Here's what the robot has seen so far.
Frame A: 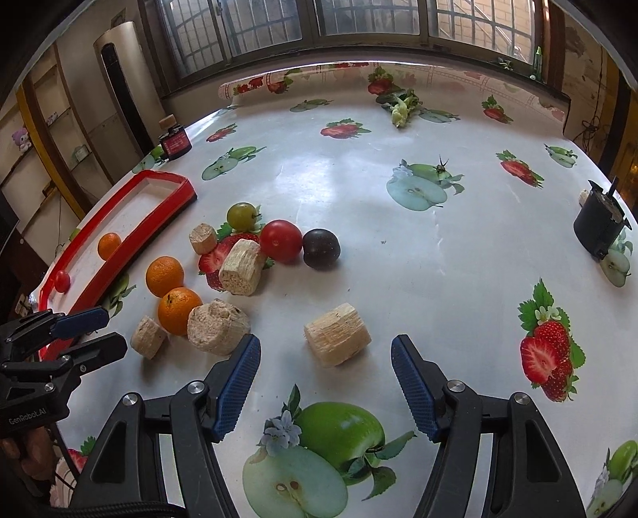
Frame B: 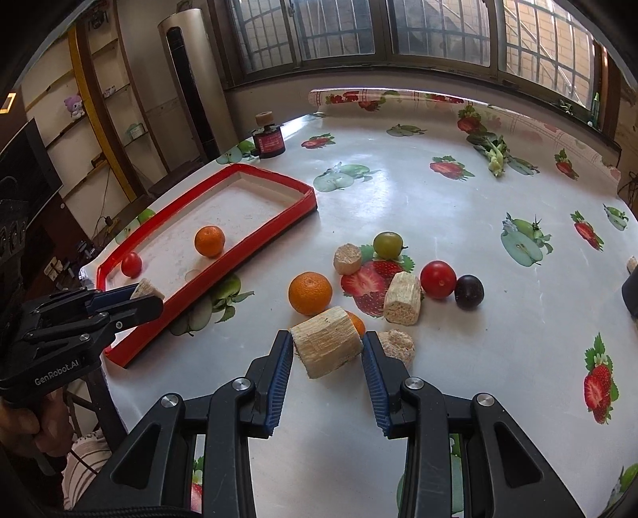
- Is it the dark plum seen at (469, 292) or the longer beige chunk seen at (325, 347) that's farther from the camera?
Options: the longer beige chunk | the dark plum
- the dark plum
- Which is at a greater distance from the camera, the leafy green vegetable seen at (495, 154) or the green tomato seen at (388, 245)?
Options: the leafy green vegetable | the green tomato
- the leafy green vegetable
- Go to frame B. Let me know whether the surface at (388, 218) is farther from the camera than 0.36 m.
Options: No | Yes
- No
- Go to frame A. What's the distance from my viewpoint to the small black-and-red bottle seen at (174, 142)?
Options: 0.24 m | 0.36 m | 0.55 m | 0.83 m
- 0.36 m
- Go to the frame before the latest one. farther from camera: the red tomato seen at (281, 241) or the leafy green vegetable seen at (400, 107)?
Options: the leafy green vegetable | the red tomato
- the leafy green vegetable
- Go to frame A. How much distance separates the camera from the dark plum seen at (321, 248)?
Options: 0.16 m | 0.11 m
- 0.16 m
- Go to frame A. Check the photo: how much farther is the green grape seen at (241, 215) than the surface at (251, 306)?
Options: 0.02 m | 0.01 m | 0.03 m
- 0.03 m
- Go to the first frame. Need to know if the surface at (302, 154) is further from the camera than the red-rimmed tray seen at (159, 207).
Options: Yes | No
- Yes
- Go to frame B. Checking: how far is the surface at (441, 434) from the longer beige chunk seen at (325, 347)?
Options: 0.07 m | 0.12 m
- 0.07 m
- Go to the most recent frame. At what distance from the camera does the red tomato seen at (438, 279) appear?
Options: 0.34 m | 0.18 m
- 0.18 m
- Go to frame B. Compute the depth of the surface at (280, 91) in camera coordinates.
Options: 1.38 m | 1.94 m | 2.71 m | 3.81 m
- 1.38 m
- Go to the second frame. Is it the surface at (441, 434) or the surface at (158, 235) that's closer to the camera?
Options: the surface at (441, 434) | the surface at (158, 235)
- the surface at (441, 434)
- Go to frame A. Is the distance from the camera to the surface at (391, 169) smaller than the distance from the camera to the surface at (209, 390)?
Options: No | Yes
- No
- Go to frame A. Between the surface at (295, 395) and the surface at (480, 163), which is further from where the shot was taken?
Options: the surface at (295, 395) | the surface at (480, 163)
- the surface at (480, 163)
